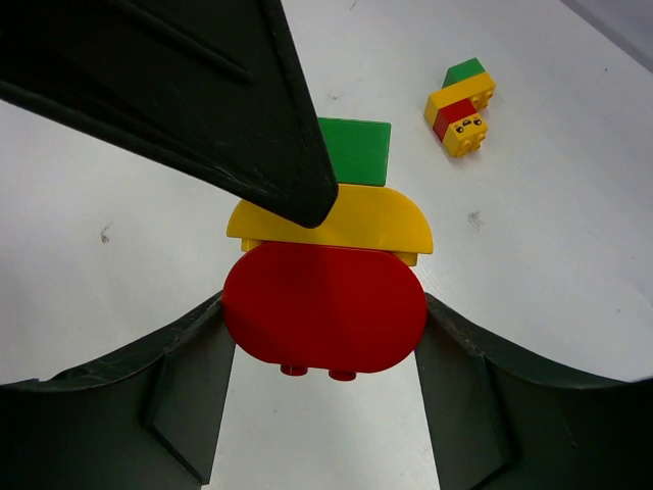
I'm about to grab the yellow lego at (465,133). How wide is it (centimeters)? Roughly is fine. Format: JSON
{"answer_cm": 3}
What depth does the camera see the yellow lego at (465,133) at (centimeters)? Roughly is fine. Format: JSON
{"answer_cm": 37}
